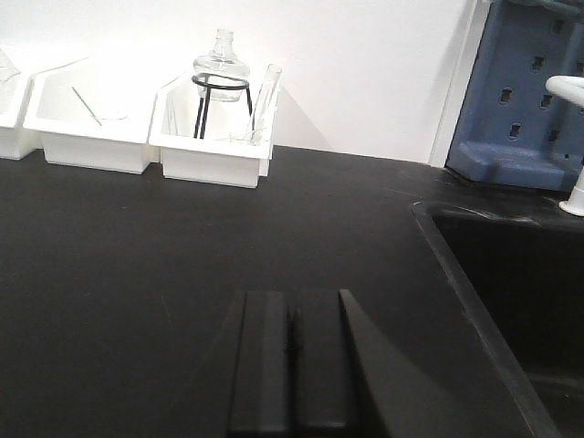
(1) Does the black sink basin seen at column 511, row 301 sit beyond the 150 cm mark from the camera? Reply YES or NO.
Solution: NO.
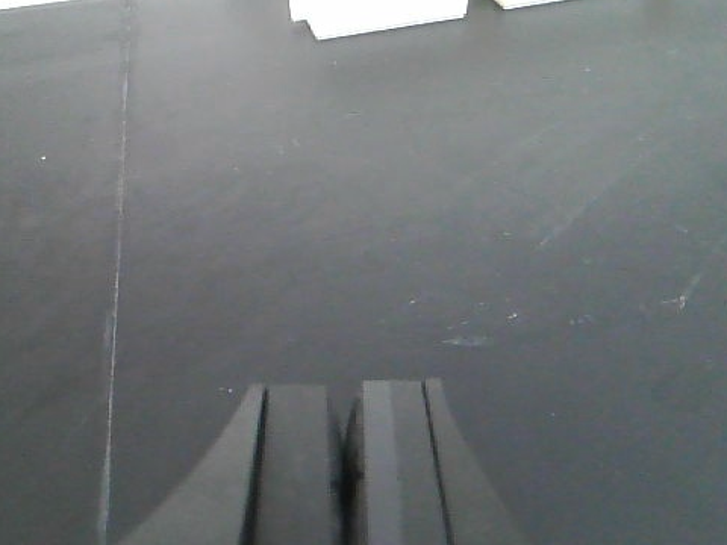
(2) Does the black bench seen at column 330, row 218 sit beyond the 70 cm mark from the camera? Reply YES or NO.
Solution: NO.
